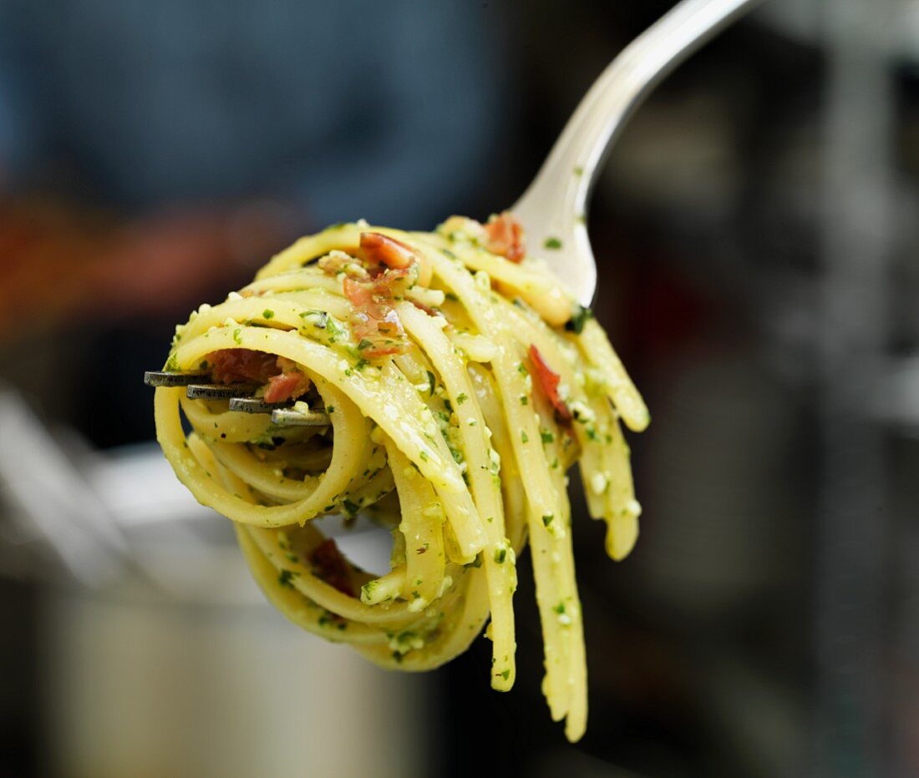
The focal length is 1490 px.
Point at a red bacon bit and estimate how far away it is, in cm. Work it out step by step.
Position in the image: (259, 372)
Opposite edges: (208, 357), (309, 386)
Span in the image = sqrt((309 - 208)**2 + (386 - 357)**2) = 105 px
Actual span ~ 1.3 cm
Distance from the camera = focal length * actual span / span in the image = 1490 * 1.3 / 105 = 18.4 cm
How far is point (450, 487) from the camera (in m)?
0.179
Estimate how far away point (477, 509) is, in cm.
18.8
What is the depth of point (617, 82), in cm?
24.0
